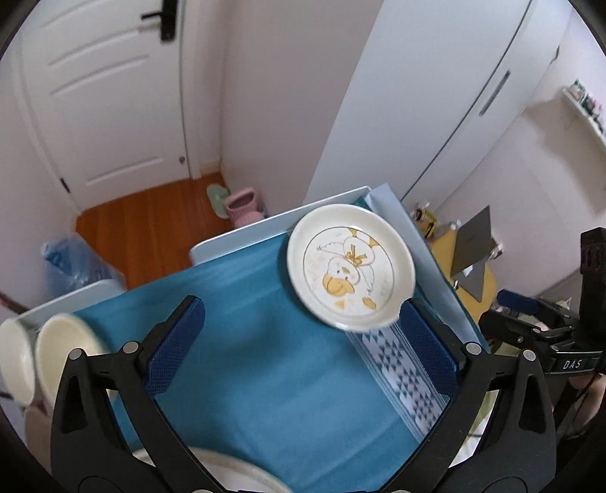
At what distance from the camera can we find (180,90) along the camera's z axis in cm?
79.3

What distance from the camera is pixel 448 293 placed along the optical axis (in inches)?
10.85

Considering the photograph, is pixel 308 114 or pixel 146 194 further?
pixel 146 194

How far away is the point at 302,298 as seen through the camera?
255 mm

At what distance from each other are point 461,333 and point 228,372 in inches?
12.47

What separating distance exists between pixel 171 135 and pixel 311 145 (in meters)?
0.925

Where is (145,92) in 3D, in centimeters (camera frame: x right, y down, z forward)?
(-69.0, -64.6, 69.4)

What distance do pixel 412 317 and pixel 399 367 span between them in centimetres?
23.0

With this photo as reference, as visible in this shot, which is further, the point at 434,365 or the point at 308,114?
the point at 308,114

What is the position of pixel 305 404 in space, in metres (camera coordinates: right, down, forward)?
(0.003, 0.188, 0.218)

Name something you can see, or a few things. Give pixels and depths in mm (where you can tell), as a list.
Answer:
- stacked white plates [242, 478]
- pink stool [244, 207]
- blue tablecloth [265, 360]: 235 mm

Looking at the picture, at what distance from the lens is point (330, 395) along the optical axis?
0.229 metres

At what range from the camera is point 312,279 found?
28.2 cm

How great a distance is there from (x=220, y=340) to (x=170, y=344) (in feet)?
0.597

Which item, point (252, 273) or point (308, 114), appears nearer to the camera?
point (252, 273)

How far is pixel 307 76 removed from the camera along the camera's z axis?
0.386 m

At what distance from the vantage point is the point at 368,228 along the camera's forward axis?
0.329m

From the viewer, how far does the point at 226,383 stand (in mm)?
210
